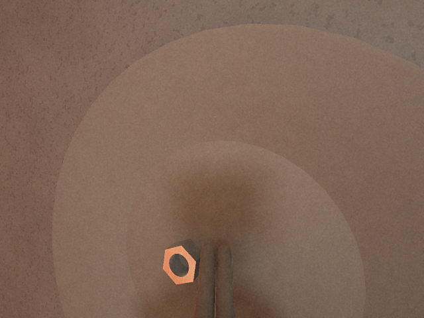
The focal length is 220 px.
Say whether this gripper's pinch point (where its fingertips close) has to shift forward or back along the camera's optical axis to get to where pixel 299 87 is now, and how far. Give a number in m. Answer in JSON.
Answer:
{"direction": "back", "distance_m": 0.020}

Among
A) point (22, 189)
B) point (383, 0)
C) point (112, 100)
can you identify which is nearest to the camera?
point (383, 0)

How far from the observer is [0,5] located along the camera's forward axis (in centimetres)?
20.1

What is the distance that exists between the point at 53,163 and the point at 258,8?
186 mm

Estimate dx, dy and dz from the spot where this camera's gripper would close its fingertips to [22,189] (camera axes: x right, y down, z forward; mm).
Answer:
(-174, -25, 86)

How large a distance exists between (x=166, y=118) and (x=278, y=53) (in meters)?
0.065

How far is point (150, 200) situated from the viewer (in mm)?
135

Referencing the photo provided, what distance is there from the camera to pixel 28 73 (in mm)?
187

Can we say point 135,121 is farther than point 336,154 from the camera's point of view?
Yes

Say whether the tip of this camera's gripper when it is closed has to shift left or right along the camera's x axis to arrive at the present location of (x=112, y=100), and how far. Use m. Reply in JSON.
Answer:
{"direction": "left", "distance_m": 0.059}

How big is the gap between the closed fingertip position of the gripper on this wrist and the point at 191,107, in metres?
0.080

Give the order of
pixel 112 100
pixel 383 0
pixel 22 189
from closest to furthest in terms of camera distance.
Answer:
pixel 383 0, pixel 112 100, pixel 22 189

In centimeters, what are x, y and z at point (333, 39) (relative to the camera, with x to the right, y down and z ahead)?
(4.4, -4.3, 7.9)

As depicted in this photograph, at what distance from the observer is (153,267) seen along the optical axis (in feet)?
0.445

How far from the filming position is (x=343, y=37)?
0.077m

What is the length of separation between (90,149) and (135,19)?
89 mm

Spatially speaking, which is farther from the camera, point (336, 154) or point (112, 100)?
point (112, 100)

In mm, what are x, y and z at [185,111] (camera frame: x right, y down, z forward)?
(-14, -25, 116)

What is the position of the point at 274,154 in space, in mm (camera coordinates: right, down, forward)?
(30, -2, 105)

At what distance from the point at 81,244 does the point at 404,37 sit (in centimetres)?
20.5

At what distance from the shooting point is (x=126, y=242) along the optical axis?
0.144 metres

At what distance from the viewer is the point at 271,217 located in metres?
0.106

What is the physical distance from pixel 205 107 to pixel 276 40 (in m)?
0.043

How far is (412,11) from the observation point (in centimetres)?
8.6

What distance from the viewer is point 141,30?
0.138 metres

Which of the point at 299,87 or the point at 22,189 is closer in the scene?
the point at 299,87

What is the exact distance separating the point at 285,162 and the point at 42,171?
19.7 cm
